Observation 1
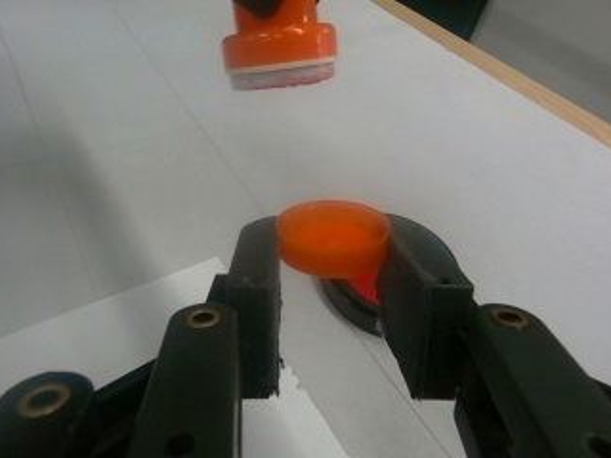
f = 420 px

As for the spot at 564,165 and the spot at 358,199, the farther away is the spot at 564,165.
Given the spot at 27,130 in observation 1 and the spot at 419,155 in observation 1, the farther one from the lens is the spot at 419,155 in observation 1.
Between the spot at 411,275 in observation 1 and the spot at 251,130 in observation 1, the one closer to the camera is the spot at 411,275 in observation 1.
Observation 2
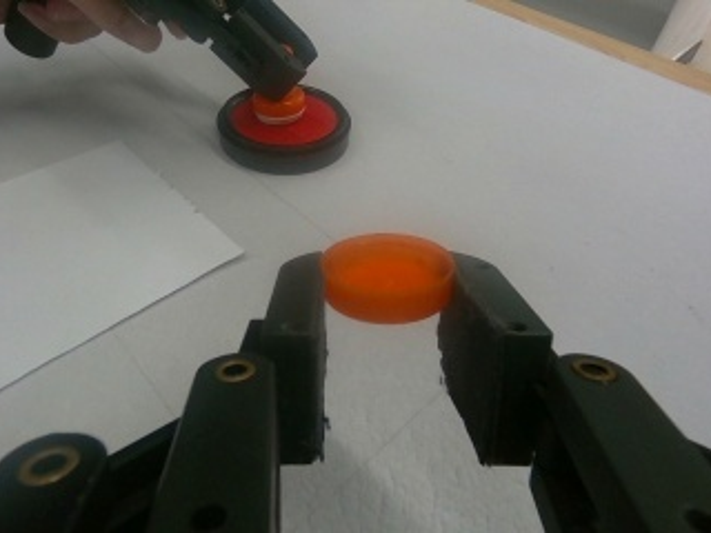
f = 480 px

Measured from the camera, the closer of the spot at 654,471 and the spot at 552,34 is the spot at 654,471.
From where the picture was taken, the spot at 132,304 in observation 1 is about 17.4 cm away.
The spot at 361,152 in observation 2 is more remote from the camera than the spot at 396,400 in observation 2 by 9.6 cm.
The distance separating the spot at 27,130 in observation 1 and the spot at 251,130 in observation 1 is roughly 13.3 cm.
